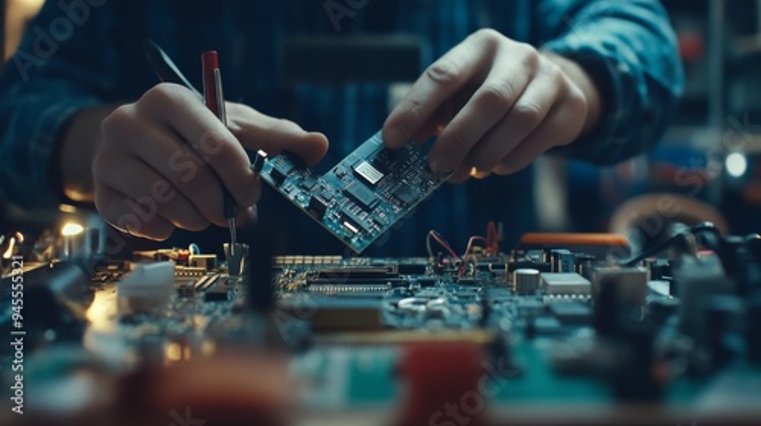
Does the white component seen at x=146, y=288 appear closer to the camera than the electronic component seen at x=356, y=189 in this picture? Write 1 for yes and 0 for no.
1

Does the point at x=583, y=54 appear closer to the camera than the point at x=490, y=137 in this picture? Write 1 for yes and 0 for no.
0

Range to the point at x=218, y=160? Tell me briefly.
Its depth is about 60.2 centimetres.

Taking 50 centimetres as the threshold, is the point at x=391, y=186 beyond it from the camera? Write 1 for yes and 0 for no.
1

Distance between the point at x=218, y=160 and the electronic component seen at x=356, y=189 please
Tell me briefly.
About 7.5 centimetres apart.

